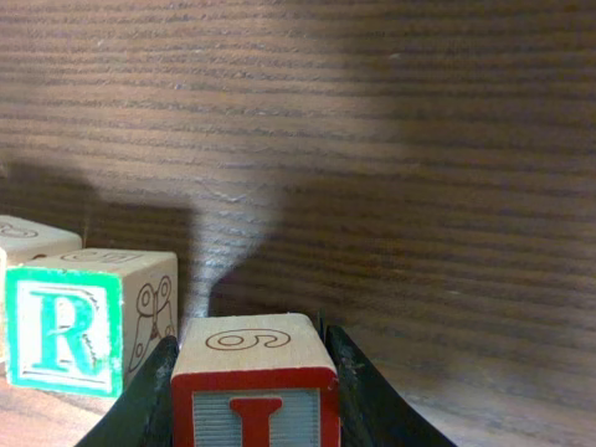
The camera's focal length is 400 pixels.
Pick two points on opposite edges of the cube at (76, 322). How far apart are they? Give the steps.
True span: about 4.0 cm
Opposite edges: (8, 322), (176, 322)
Span in pixels = 176 - 8 = 168 px
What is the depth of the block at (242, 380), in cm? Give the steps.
True span: about 3.0 cm
Opposite edges: (171, 380), (337, 380)
Span in pixels = 337 - 171 = 166 px
Depth = focal length * true span / span in pixels = 400 * 3.0 / 166 = 7.2 cm
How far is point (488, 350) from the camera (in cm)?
9.5
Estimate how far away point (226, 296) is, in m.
0.110
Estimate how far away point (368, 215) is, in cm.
10.0
